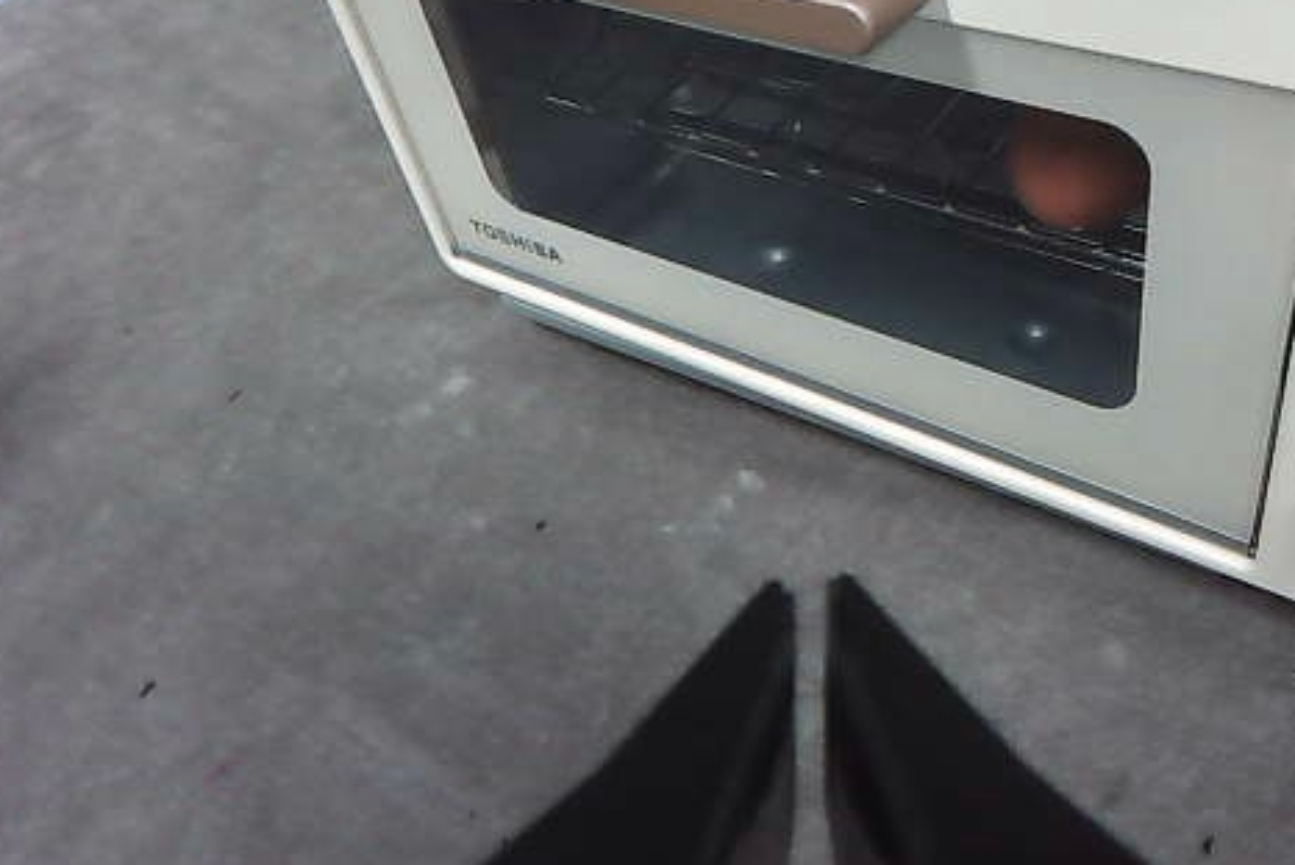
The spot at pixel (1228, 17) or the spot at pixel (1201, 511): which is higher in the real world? spot at pixel (1228, 17)
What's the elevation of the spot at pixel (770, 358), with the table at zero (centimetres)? 4.2
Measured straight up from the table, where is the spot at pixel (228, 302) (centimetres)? 0.0
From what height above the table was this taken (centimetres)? 30.9
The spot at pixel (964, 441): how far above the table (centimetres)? 3.6
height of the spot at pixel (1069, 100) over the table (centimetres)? 16.1
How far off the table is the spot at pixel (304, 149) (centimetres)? 0.0
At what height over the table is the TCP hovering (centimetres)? 20.5
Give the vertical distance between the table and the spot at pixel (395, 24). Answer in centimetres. 13.3
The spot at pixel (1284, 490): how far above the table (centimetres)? 6.8
